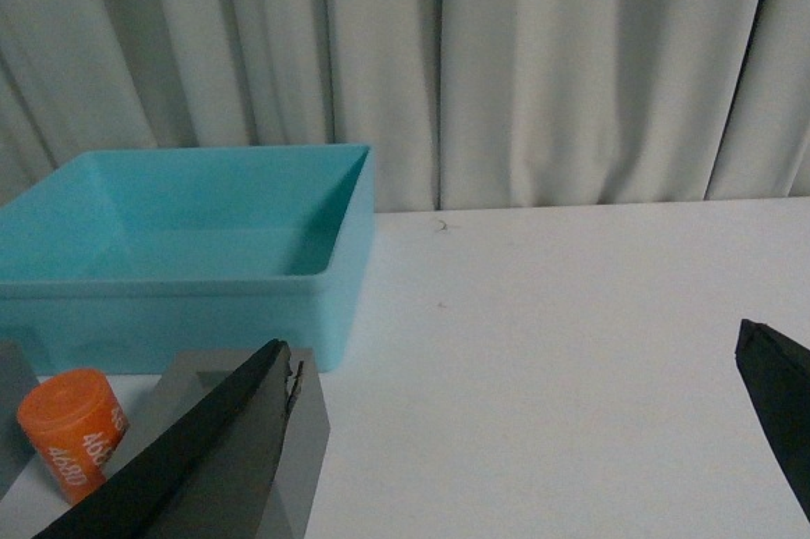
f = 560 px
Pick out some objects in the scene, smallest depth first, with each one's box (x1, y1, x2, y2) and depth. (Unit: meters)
- orange pill bottle: [17, 369, 128, 504], 0.319 m
- gray box: [0, 340, 39, 499], 0.371 m

